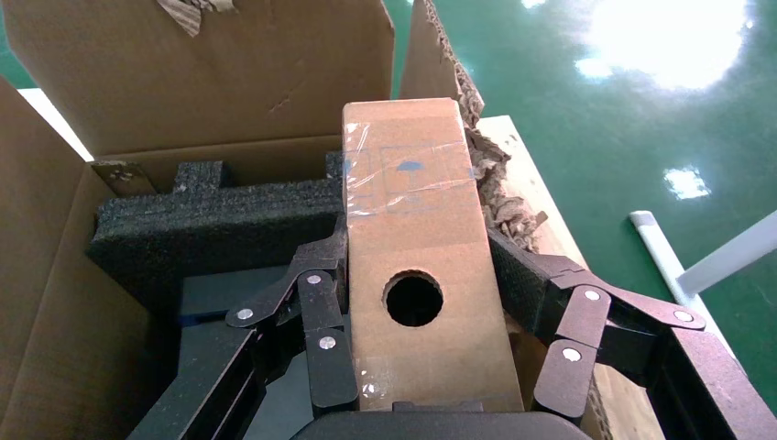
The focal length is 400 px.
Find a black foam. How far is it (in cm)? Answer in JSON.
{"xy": [214, 228], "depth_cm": 32.8}
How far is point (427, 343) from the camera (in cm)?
11.8
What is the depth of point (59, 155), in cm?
31.2
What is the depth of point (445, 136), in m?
0.158
